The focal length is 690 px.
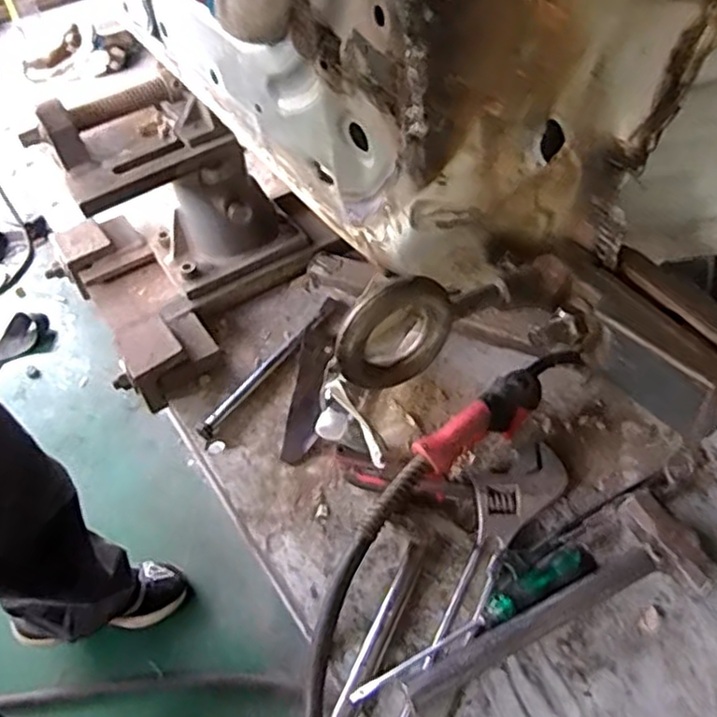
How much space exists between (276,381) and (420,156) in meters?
0.539

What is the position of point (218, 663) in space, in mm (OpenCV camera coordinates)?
(-233, 507, 1163)

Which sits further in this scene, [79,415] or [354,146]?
[79,415]

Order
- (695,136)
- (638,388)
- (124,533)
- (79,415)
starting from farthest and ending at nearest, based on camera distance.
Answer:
(79,415), (124,533), (695,136), (638,388)

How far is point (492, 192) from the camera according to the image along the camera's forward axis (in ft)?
1.239

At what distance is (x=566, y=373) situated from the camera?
838 mm

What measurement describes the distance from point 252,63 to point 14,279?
1547 mm

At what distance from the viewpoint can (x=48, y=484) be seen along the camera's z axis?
2.643ft

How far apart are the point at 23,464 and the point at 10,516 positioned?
6.3 cm

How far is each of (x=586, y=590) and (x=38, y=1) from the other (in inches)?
62.69

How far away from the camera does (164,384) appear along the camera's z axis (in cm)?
86.0

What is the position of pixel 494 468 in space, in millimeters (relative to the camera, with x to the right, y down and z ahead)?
(150, 122, 764)

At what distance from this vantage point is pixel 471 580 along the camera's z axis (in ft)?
2.233

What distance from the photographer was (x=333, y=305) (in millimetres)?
936

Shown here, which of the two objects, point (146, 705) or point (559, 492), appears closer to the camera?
point (559, 492)

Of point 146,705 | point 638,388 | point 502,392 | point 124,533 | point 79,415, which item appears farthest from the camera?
point 79,415

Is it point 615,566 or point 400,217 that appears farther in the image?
point 615,566

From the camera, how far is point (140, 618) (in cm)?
119.8

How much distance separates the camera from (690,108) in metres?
0.382

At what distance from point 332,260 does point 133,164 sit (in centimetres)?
29.5

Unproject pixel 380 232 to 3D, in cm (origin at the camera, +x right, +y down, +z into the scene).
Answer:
(1.4, -8.4, 45.8)

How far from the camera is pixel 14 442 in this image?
2.409 feet

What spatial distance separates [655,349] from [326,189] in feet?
0.889
